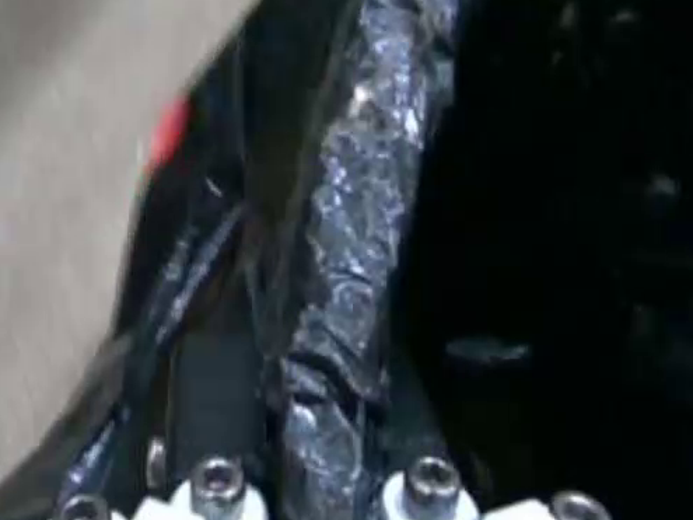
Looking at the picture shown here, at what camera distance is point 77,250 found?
0.441 meters

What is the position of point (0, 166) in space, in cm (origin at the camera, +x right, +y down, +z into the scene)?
(-23.7, -5.0, 44.1)

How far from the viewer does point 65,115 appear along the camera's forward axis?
0.481m

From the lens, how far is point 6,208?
1.410 feet

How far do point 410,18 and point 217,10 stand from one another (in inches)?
19.19

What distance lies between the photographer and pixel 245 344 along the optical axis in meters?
0.117

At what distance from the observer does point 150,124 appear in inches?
20.17

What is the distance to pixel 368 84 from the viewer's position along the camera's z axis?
0.409 feet

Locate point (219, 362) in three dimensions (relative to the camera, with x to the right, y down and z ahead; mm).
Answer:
(-22, 13, 114)

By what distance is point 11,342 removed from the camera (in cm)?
39.6

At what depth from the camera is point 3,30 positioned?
489 mm

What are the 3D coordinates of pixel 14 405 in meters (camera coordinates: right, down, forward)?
(-0.199, 0.065, 0.381)

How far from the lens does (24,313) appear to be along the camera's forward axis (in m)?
0.407
